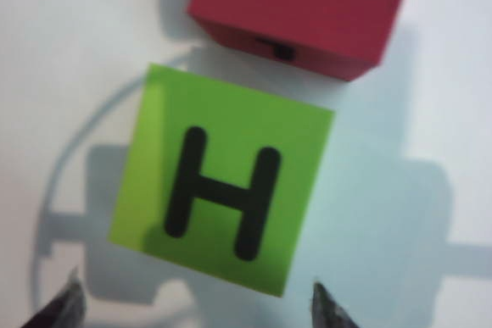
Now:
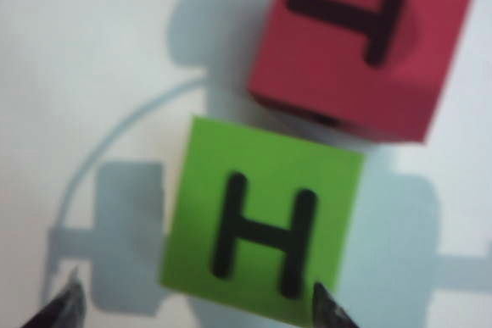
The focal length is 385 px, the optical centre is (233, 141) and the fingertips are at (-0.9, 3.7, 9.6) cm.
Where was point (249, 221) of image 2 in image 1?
[208, 179]
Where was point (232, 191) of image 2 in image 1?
[190, 148]
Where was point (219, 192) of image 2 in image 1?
[176, 149]
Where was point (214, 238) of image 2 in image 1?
[169, 197]
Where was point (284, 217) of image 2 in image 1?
[244, 176]
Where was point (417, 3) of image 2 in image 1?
out of view
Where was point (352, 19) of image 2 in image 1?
out of view
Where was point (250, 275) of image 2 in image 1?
[210, 237]
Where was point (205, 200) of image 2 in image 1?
[162, 157]
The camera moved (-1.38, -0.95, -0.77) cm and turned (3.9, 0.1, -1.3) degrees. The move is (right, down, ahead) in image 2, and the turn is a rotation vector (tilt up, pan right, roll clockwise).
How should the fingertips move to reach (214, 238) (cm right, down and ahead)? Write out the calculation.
Match in image 1: (169, 197)
Lens distortion: small
Corrected for the turn = (169, 197) rotated by (-3.9, -0.1, 1.3) degrees = (166, 223)
Shift in x = 166 - 214 = -48 px
Pixels from centre = 166 - 233 = -67 px
Depth = (focal length * move right - pixels from centre * move ahead) / shift = (385 * (-1.38) - (-67) * (-0.77)) / (-48) = (-531.3 - 51.59) / (-48) = -582.89 / (-48) = 12.1 cm
Right of the camera = (x - centre x) * depth / focal length = (214 - 233) * 12.1 / 385 = -0.6 cm
Down from the camera = (y - centre y) * depth / focal length = (238 - 141) * 12.1 / 385 = 3.0 cm
Offset = (right, down, depth) - fingertips = (-0.6, 3.0, 12.1) - (-0.9, 3.7, 9.6) = (0.3, -0.7, 2.5) cm
Between the fingers? no
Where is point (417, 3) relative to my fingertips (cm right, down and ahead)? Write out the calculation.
Match in image 1: out of view, so can't triangulate
Depth ~ 10.5 cm
Right of the camera = (x - centre x) * depth / focal length = (417 - 233) * 10.5 / 385 = 5.0 cm
Down from the camera = (y - centre y) * depth / focal length = (3 - 141) * 10.5 / 385 = -3.8 cm
Offset = (right, down, depth) - fingertips = (5.0, -3.8, 10.5) - (-0.9, 3.7, 9.6) = (5.9, -7.5, 0.9) cm
Between the fingers? no
